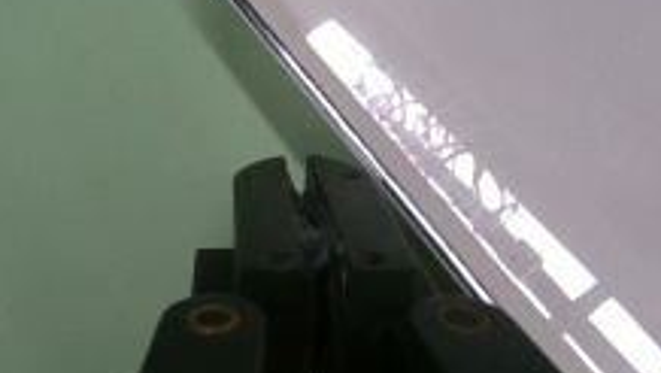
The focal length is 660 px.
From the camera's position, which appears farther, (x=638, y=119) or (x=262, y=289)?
(x=638, y=119)

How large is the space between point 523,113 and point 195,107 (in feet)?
0.214

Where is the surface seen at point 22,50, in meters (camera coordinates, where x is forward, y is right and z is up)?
(0.152, -0.075, 0.033)

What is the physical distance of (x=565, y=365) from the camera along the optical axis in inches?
4.35

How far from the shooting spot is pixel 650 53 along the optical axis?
0.128m

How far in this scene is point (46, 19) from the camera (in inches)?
6.06

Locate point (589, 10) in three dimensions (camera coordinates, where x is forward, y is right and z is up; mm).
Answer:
(133, 49, 34)

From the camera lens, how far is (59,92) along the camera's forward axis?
0.477 feet

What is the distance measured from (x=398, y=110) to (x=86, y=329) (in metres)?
0.074

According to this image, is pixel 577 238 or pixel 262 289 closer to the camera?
pixel 262 289

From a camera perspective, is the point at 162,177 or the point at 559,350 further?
the point at 162,177

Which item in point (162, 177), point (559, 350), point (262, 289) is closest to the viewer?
point (262, 289)

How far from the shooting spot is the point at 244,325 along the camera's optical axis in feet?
0.221

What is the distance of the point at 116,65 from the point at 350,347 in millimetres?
99

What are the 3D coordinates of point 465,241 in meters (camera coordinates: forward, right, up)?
(0.120, 0.023, -0.010)

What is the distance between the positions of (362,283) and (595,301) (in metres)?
0.056

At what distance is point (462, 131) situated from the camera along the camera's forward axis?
128 mm

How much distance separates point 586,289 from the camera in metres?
0.114

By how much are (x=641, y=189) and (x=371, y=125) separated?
0.156 feet

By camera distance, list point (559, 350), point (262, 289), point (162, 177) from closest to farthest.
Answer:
1. point (262, 289)
2. point (559, 350)
3. point (162, 177)

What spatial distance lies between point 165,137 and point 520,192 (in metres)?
0.071

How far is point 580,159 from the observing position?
12.2 cm

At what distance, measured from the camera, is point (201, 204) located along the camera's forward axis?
130 mm
